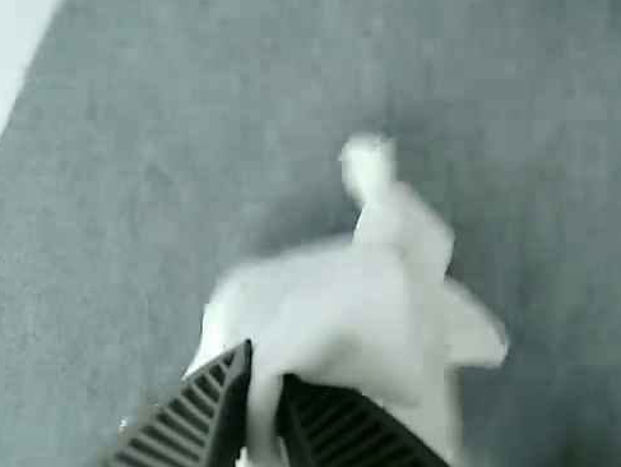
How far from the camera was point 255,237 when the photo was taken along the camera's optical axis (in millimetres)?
351

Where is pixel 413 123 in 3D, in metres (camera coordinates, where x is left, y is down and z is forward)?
(-0.057, -0.061, 0.323)

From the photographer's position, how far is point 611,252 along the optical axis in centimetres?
26.8

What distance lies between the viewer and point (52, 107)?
0.455 m

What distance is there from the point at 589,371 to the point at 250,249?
193mm

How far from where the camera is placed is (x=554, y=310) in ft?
0.893

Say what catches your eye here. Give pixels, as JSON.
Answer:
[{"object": "white shirt", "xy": [378, 303]}]

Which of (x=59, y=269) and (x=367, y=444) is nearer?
(x=367, y=444)

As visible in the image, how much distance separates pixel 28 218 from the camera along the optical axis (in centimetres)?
44.0

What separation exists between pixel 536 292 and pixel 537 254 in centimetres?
1.9

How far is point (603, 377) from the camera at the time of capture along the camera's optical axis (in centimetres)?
25.8

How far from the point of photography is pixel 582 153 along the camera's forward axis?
283 millimetres

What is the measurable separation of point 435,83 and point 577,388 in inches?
6.77

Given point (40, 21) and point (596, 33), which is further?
point (40, 21)

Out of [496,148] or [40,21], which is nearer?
[496,148]

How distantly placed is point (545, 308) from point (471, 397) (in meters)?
0.055

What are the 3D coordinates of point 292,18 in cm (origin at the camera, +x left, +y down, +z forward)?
(1.1, -13.6, 37.4)

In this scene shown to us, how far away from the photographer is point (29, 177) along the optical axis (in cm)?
44.9
